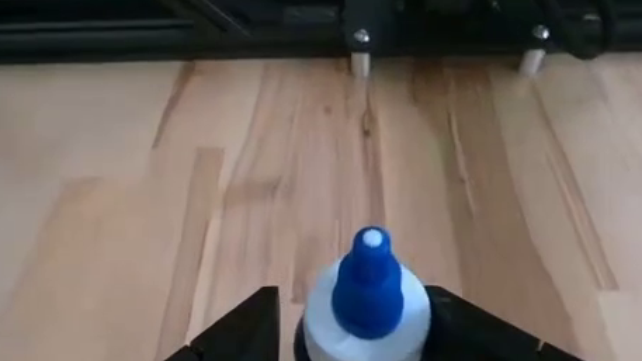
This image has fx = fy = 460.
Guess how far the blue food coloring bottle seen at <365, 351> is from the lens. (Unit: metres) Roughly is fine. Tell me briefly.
About 0.10 m.
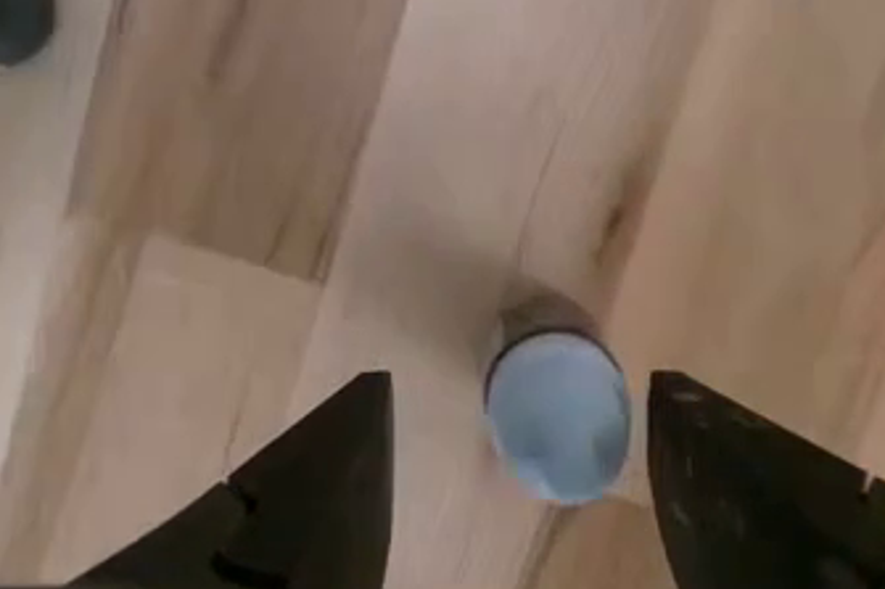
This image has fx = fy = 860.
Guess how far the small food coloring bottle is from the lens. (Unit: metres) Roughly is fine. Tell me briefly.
About 0.10 m.
